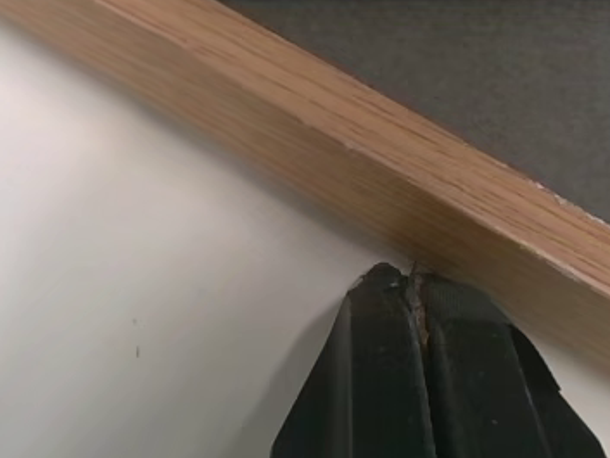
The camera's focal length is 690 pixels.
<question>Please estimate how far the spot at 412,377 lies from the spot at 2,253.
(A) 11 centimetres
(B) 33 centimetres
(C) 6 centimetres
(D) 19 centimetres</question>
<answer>(C)</answer>
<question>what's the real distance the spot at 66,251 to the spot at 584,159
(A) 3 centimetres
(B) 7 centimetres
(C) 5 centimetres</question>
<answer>(B)</answer>
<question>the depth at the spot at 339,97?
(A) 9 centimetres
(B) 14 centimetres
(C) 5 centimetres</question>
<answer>(A)</answer>
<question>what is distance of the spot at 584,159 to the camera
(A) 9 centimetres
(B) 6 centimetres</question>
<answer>(A)</answer>
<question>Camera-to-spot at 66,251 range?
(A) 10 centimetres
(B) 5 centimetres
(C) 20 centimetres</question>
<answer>(A)</answer>
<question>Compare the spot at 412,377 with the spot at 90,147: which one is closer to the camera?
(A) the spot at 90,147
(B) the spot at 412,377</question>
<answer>(B)</answer>
